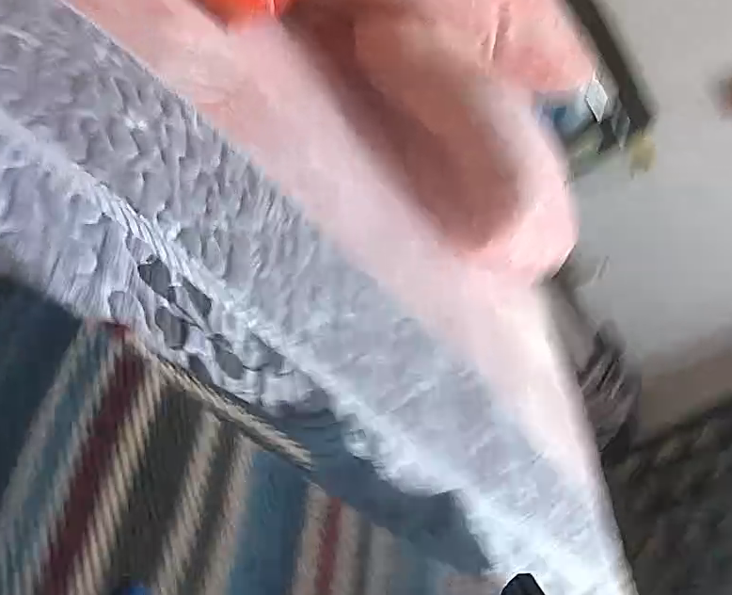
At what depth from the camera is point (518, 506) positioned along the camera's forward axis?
50.3 centimetres

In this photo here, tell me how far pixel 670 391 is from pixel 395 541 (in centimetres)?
272.5

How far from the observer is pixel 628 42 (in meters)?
1.514

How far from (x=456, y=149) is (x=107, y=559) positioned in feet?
2.123

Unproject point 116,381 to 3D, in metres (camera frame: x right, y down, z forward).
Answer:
(-0.083, 0.026, 0.178)

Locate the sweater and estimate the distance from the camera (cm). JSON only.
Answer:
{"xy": [230, 590], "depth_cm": 17.3}

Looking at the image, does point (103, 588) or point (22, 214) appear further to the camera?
point (22, 214)

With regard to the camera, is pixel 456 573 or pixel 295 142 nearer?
pixel 456 573

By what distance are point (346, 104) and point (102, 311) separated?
58.4cm

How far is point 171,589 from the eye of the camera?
0.506ft

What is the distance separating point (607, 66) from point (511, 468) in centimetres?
145.0

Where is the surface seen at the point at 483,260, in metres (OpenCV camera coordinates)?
(0.157, -0.053, 0.771)

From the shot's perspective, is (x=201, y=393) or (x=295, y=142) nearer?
(x=201, y=393)

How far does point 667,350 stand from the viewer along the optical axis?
2417mm

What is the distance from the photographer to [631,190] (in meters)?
1.872

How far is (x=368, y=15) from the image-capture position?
707 millimetres

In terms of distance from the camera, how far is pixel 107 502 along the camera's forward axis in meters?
0.154

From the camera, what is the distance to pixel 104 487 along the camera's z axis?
0.156 meters
